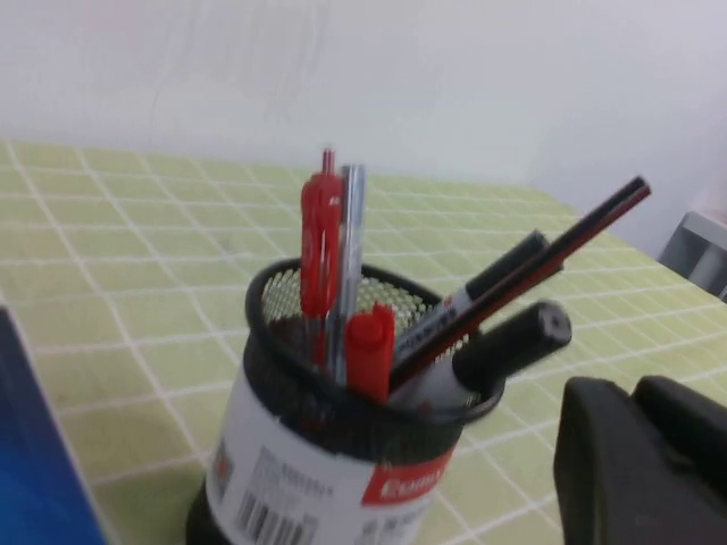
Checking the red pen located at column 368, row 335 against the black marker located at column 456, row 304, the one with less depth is the red pen.
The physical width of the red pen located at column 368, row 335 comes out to 0.5 in.
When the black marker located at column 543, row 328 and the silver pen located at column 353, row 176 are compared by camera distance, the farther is the silver pen.
